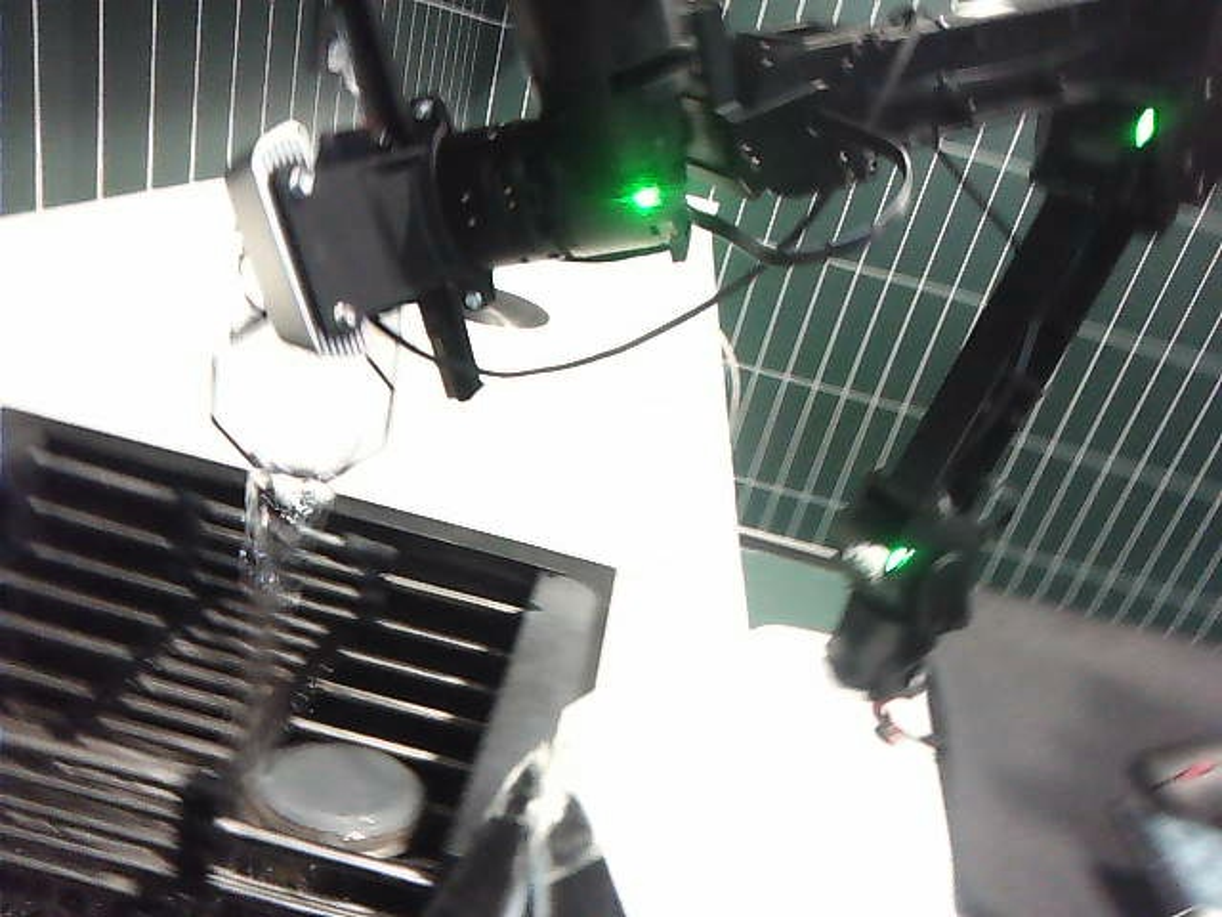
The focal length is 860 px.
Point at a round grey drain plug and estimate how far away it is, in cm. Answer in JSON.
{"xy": [335, 799], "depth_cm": 39.3}
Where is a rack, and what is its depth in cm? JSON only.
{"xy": [113, 631], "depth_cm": 48.2}
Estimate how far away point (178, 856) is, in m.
0.345
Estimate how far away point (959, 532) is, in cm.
53.3
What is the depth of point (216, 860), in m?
0.346
